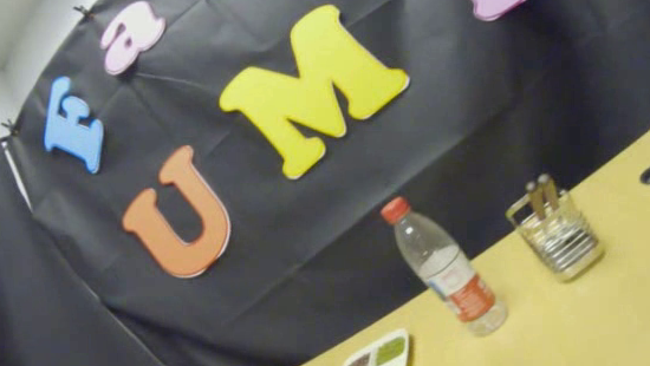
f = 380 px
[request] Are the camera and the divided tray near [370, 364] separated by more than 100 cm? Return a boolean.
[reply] False
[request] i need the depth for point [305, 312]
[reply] 87.1 cm, roughly.
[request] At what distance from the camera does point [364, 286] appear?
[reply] Looks like 83.5 cm.
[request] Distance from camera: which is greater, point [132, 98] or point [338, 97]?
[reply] Point [132, 98] is the more distant one.
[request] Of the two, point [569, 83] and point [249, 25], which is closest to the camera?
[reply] Looks like point [569, 83].
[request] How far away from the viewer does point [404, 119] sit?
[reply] Somewhere near 78.7 cm.
